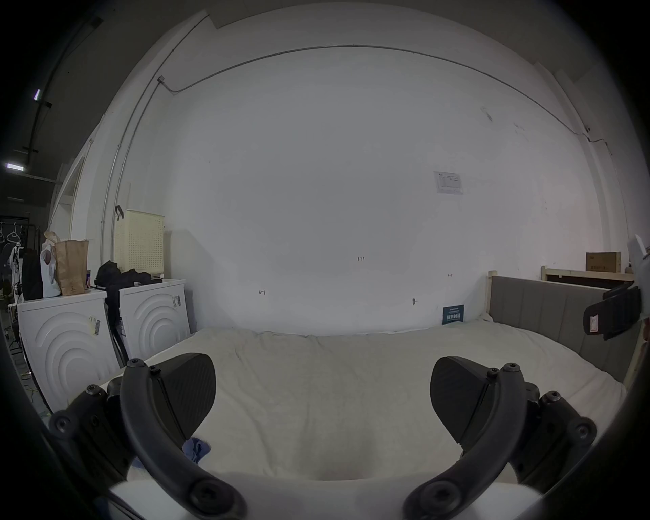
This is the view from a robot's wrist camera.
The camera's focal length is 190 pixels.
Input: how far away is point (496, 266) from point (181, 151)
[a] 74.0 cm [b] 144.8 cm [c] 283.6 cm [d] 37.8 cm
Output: c
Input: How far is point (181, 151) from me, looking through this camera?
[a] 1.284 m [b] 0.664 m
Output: a
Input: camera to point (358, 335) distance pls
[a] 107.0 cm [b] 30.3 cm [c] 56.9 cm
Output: a
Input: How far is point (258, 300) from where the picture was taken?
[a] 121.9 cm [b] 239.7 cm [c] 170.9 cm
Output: a
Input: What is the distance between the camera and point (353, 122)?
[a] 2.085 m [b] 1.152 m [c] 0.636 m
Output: b
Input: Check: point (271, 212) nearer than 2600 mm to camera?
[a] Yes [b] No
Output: a
